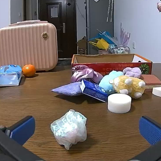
**How far off is the tissue pack at x=9, y=76 from the blue carton at x=93, y=92? [centimeters]**
35.2

**How far off is the sponge block at x=151, y=80 from the orange at x=29, y=70? [centimeters]**
50.8

**How far off is the wooden table at x=12, y=103 from the white wedge at x=158, y=90? [centimeters]**
45.1

**How far off is the pink case at x=27, y=44 from the yellow plush at x=128, y=85? [centimeters]**
52.8

**How far off is the white foam disc at x=119, y=103 from the blue plush at x=110, y=80? [centimeters]**
9.5

**Is the white foam disc at x=119, y=103 small enough across to fit a 4 centimeters opening?**
No.

**Of the white foam disc at x=119, y=103 and the orange at x=29, y=70, which lies nearer to the camera?**
white foam disc

